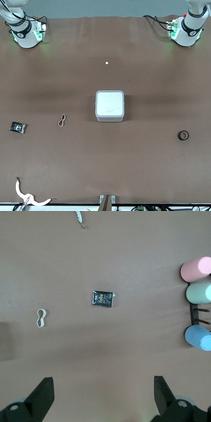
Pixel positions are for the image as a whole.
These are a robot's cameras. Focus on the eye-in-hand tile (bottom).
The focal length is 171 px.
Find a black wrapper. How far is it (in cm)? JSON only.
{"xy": [103, 299], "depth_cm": 64.4}
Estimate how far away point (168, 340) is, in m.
0.671
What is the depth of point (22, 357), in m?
0.684
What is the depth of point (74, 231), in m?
0.622
